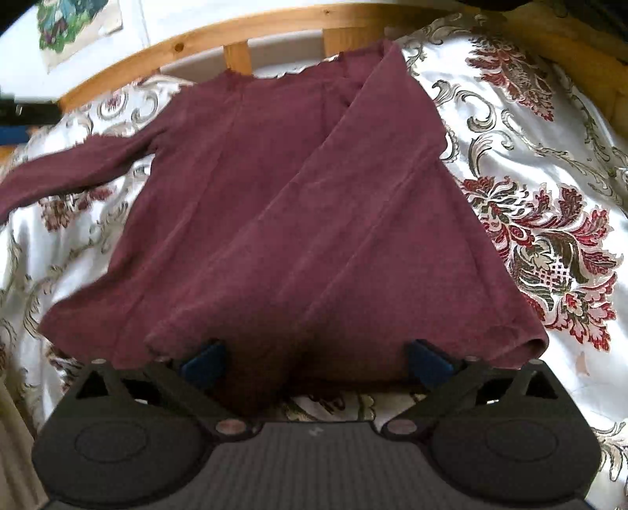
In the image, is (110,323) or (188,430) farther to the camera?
(110,323)

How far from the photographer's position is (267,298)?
7.43 inches

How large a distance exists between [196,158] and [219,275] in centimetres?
20.2

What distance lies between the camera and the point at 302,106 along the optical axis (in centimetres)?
33.4

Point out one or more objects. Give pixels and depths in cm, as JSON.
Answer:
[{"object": "flowered bedspread", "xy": [549, 164], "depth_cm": 20.4}]

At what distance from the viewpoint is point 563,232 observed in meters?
0.173

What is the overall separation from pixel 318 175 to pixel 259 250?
101 mm

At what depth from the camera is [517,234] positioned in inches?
8.11

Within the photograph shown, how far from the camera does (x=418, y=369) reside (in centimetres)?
12.0

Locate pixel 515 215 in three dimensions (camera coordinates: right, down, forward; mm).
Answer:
(178, -52, 214)

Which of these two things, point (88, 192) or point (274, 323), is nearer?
point (274, 323)

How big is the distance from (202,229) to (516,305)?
0.849 ft

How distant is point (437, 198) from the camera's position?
0.762ft

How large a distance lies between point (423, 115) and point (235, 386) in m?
0.323

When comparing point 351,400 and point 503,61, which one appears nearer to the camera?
point 351,400

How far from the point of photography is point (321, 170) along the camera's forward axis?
268mm

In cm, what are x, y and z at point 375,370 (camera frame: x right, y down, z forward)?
(3.3, 5.6, 15.8)

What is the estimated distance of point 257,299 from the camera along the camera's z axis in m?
0.187
